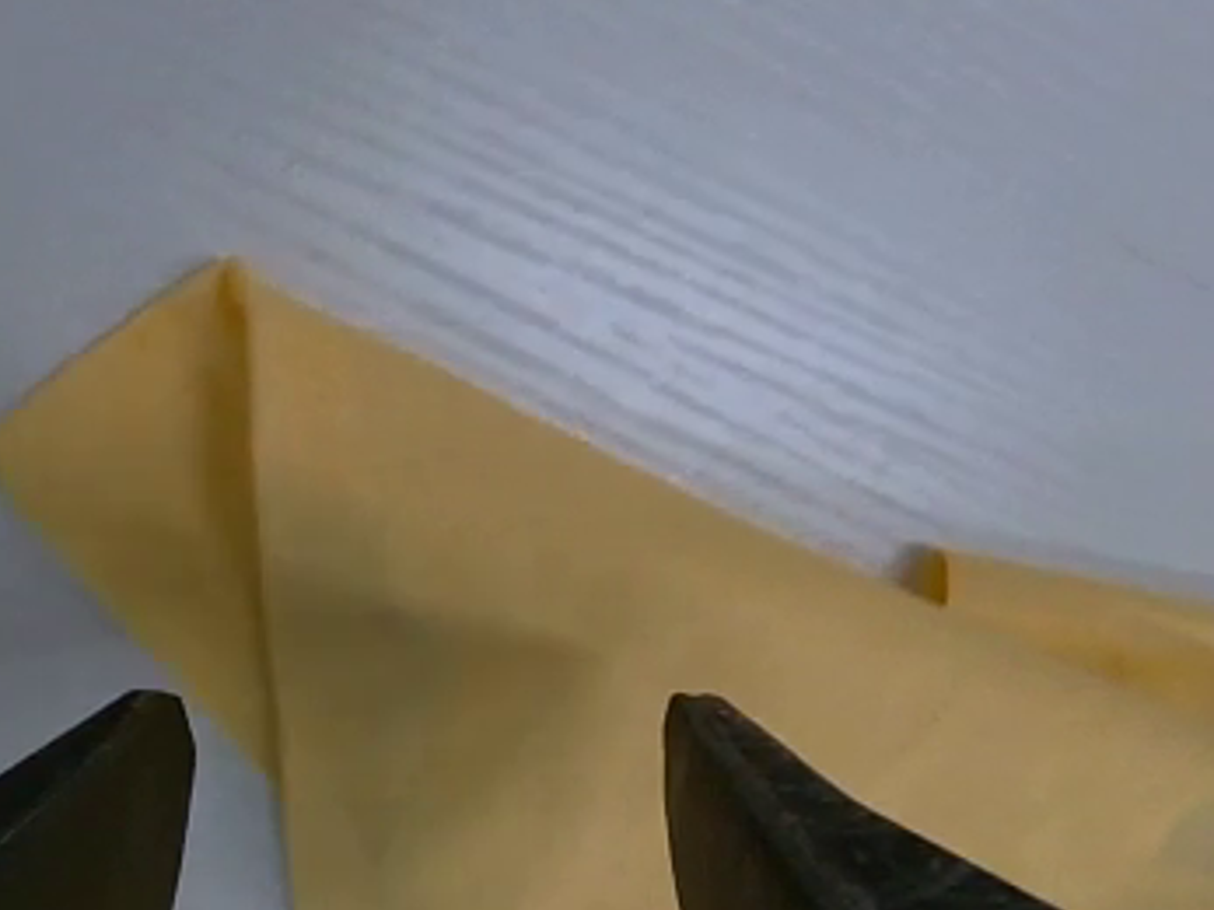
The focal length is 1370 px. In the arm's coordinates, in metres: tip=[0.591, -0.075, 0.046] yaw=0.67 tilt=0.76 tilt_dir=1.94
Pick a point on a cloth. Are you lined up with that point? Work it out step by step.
Cloth: at (442, 610)
Where the gripper would land if it went straight down: (385, 681)
Gap right in the picture ~ 0.008 m
Gap up in the picture ~ 0.008 m
Picture right, in the arm's axes = (cos(yaw), sin(yaw)) = (cos(0.67), sin(0.67)) = (0.784, 0.621)
Picture up, in the arm's axes = (-sin(yaw), cos(yaw)) = (-0.621, 0.784)
Move = gap right * picture right + gap up * picture up = 0.008 * (0.784, 0.621) + 0.008 * (-0.621, 0.784) = (0.001, 0.011) m
Target = tip + move = (0.591, -0.075) + (0.001, 0.011) = (0.592, -0.064) m
Length of the move = sqrt(0.001**2 + 0.011**2) = 0.011 m
Lined up (within 0.02 m)? 0.011 < 0.02, so yes
